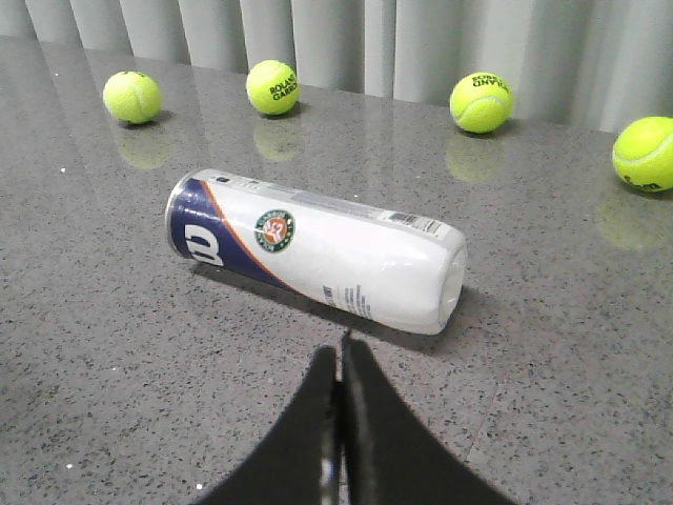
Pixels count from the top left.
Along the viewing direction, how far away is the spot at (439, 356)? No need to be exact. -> 13 inches.
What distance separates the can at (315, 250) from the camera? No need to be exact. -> 12 inches.
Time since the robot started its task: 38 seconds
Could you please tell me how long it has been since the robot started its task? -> 38 seconds
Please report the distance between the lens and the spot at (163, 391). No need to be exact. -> 12 inches.
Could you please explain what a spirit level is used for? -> A spirit level is used to check whether a surface is perfectly horizontal or vertical.
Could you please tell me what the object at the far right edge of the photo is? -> It is a yellow-green tennis ball.
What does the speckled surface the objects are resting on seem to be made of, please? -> It seems to be made of polished stone, such as granite.
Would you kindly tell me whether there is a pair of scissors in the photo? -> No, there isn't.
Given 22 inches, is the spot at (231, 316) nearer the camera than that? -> Yes.
